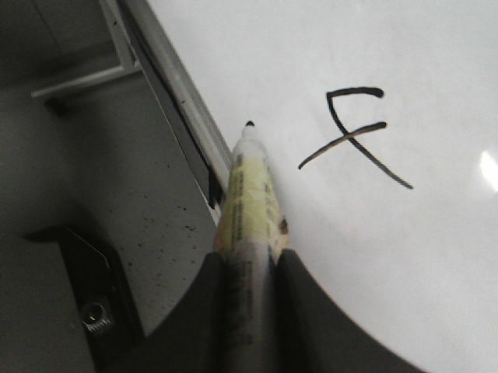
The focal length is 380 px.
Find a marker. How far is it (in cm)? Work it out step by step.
Location: (251, 232)
Endpoints: (214, 247), (284, 247)
Size in the image = 284 - 214 = 70 px
True size ~ 2.3 cm
Distance = focal length * true size / size in the image = 380 * 2.3 / 70 = 12.5 cm
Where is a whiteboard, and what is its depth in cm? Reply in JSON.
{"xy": [405, 258], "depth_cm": 20.7}
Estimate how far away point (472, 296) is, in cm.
18.9
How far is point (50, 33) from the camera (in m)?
1.092
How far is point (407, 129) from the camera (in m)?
0.202
